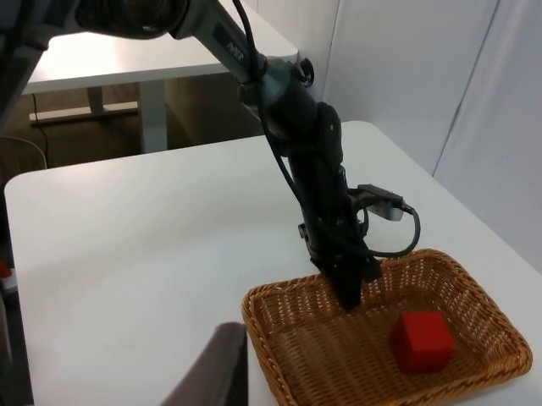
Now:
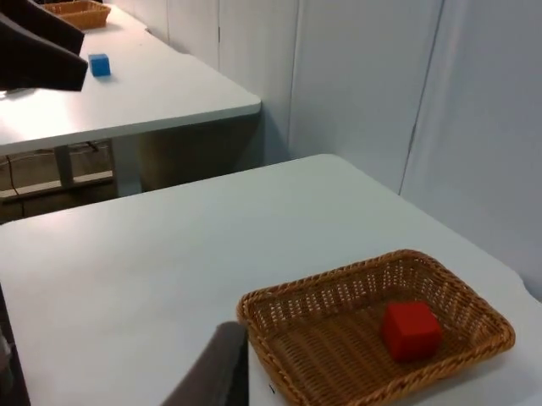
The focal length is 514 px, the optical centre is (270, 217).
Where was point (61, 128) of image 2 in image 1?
[85, 69]
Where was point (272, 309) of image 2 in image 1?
[279, 304]
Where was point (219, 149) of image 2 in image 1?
hidden
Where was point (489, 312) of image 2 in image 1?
[508, 330]
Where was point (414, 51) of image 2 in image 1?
[469, 22]
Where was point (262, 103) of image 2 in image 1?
[299, 54]
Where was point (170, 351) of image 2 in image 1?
[173, 335]
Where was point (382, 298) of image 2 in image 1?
[398, 297]
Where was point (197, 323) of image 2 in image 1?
[203, 306]
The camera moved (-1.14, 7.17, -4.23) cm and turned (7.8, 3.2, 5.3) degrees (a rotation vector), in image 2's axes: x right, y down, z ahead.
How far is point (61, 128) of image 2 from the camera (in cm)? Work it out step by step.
Same point in image 1: (85, 69)
Lens distortion: small
Without the rotation = (85, 69) rotated by (-7.8, -3.2, -5.3) degrees = (48, 159)
Shift in y = 159 - 128 = 31 px
Pixels from centre = 159 - 217 = -58 px
Depth = (focal length · move down - pixels from centre · move ahead) / shift = (514 · 7.17 - (-58) · (-4.23)) / 31 = (3685.38 - 245.34) / 31 = 3440.04 / 31 = 111.0 cm
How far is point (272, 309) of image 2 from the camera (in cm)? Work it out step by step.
Same point in image 1: (279, 304)
Lens distortion: small
Without the rotation = (279, 304) rotated by (-7.8, -3.2, -5.3) degrees = (262, 378)
Shift in y = 378 - 309 = 69 px
Pixels from centre = 378 - 217 = 161 px
Depth = (focal length · move down - pixels from centre · move ahead) / shift = (514 · 7.17 - 161 · (-4.23)) / 69 = (3685.38 - (-681.03)) / 69 = 4366.41 / 69 = 63.3 cm
